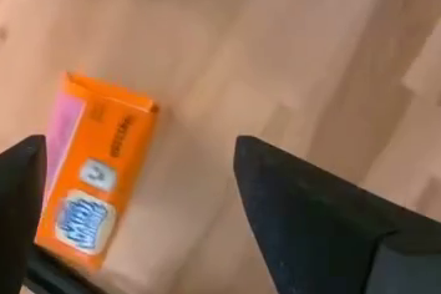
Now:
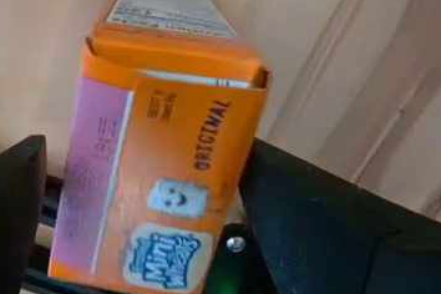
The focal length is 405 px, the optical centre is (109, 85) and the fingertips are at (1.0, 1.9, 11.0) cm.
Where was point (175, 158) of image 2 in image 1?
[100, 146]
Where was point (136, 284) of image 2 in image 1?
[61, 240]
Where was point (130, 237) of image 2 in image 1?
[65, 199]
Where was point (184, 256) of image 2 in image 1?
[96, 221]
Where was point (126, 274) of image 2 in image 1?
[56, 230]
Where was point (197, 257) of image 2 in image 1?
[104, 223]
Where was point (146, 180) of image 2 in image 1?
[82, 158]
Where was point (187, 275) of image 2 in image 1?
[96, 238]
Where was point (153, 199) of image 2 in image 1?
[84, 173]
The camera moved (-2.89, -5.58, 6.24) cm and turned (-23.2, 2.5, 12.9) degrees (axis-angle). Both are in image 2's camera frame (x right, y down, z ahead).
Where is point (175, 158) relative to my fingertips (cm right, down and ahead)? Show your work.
In image 1: (100, 146)
Lens distortion: small
Corrected for the turn = (100, 146) rotated by (23.2, -2.5, -12.9) degrees = (77, -17)
Disparity in y = -17 - 158 = -175 px
Pixels from centre = -17 - 85 = -102 px
Depth = (focal length * move down - pixels from centre * move ahead) / disparity = (405 * (-5.58) - (-102) * 6.24) / (-175) = (-2259.9 - (-636.48)) / (-175) = -1623.42 / (-175) = 9.3 cm
Right of the camera = (x - centre x) * depth / focal length = (175 - 109) * 9.3 / 405 = 1.5 cm
Down from the camera = (y - centre y) * depth / focal length = (158 - 85) * 9.3 / 405 = 1.7 cm
From the fingertips = (right, down, depth) - fingertips = (1.5, 1.7, 9.3) - (1.0, 1.9, 11.0) = (0.5, -0.2, -1.7) cm
Between the fingers? yes
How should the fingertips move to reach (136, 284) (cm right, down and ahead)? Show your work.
In image 1: (61, 240)
Lens distortion: small
Corrected for the turn = (61, 240) rotated by (23.2, -2.5, -12.9) degrees = (63, 79)
Disparity in y = 79 - 284 = -205 px
Pixels from centre = 79 - 85 = -6 px
Depth = (focal length * move down - pixels from centre * move ahead) / disparity = (405 * (-5.58) - (-6) * 6.24) / (-205) = (-2259.9 - (-37.44)) / (-205) = -2222.46 / (-205) = 10.8 cm
Right of the camera = (x - centre x) * depth / focal length = (136 - 109) * 10.8 / 405 = 0.7 cm
Down from the camera = (y - centre y) * depth / focal length = (284 - 85) * 10.8 / 405 = 5.3 cm
From the fingertips = (right, down, depth) - fingertips = (0.7, 5.3, 10.8) - (1.0, 1.9, 11.0) = (-0.3, 3.4, -0.2) cm
Between the fingers? no
